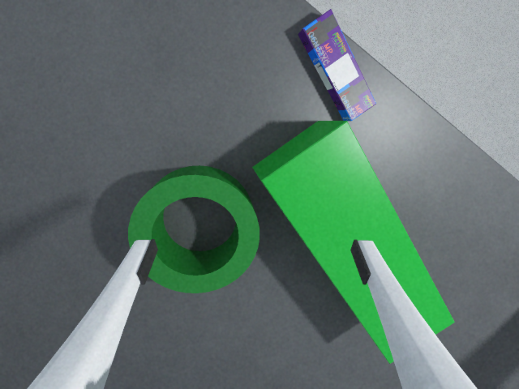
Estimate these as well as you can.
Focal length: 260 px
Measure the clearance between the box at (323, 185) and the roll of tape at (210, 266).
2 cm
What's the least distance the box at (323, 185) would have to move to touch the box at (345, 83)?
2 cm
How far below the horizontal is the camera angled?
73°
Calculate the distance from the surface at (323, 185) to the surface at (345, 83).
10 cm
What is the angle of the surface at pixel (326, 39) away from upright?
90°
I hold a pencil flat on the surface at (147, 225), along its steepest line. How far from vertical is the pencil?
90°
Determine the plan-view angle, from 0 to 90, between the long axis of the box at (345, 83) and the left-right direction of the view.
56°
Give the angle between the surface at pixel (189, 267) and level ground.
90°
